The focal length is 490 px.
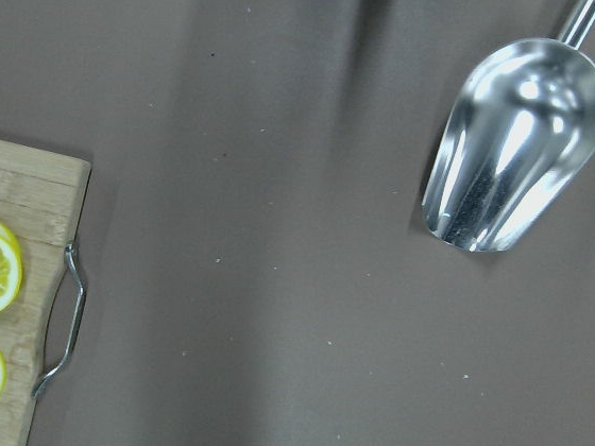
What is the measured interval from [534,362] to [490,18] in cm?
25.8

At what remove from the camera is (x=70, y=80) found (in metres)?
0.368

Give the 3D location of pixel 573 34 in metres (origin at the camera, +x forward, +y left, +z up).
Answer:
(0.328, -0.181, 0.124)

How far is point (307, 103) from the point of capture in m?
0.369

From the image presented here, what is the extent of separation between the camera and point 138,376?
1.191ft

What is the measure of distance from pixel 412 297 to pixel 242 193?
148mm

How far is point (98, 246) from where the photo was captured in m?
0.365

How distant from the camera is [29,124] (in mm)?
367

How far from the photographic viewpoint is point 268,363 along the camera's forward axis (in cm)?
36.4

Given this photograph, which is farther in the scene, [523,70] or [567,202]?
[567,202]

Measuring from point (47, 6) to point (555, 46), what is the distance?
1.199ft

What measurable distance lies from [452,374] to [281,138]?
216 mm

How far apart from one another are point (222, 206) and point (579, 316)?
0.908ft

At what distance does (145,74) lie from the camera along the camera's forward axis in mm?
368

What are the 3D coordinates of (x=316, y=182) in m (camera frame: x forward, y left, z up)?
(0.368, -0.014, 0.031)

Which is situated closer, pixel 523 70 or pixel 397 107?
pixel 523 70

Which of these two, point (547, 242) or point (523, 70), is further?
point (547, 242)

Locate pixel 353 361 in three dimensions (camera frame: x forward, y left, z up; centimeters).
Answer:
(36.5, -4.1, -10.3)

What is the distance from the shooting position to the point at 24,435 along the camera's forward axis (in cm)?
35.3

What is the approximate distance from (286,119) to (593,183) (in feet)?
0.764

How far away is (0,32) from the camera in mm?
368
